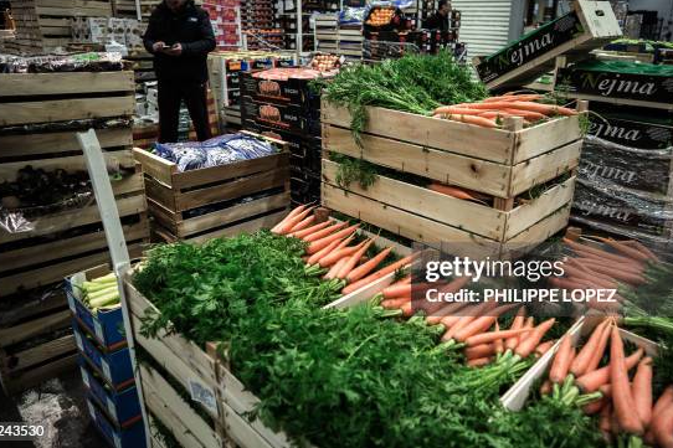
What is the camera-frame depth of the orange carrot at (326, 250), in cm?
263.3
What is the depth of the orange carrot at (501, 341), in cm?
191.9
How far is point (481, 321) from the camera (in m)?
2.039
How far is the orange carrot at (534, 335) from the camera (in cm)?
192.4
